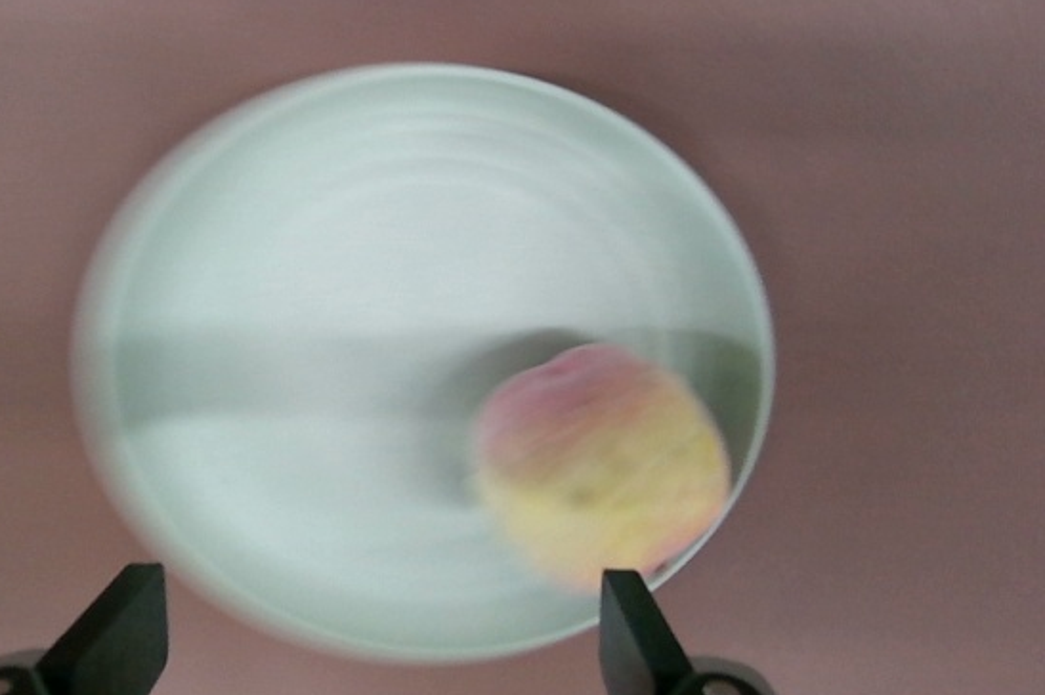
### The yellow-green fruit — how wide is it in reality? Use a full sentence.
The physical width of the yellow-green fruit comes out to 7.2 cm.

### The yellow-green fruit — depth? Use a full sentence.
The yellow-green fruit lies at roughly 21.6 cm from the camera.

